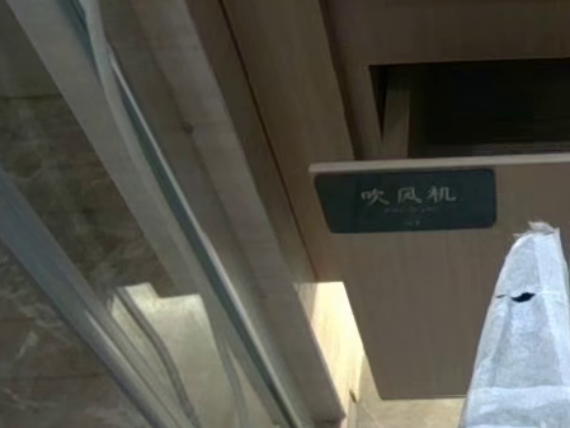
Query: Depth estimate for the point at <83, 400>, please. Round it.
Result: Approx. 97 cm.
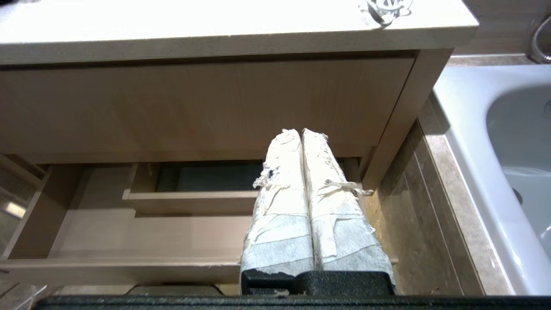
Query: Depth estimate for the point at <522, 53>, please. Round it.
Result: Approx. 82 cm.
